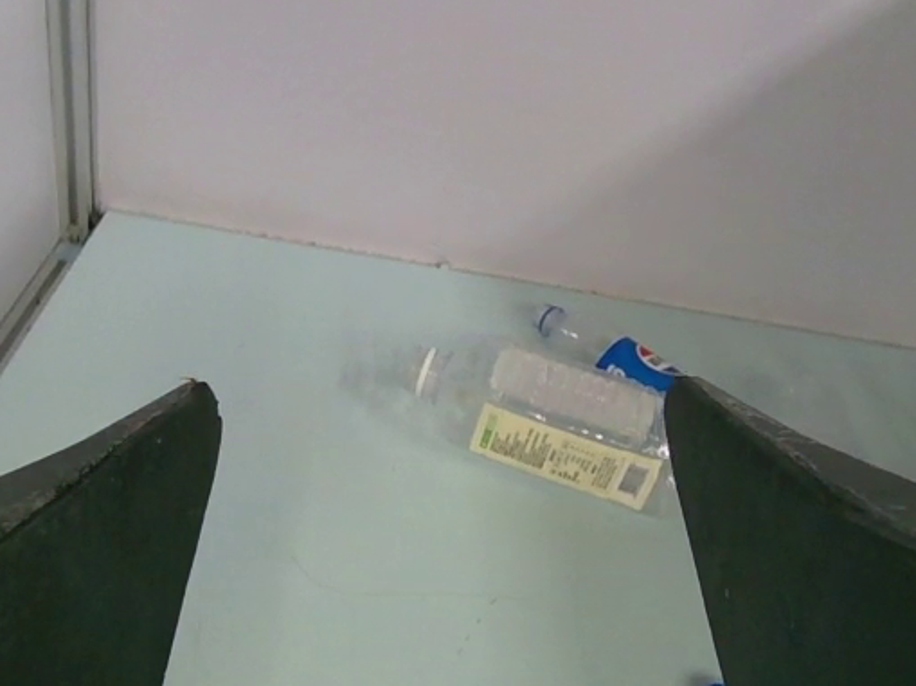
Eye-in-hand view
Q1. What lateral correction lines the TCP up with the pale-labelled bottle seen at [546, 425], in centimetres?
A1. 7.5 centimetres right

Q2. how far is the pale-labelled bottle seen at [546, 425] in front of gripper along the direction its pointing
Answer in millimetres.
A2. 209 millimetres

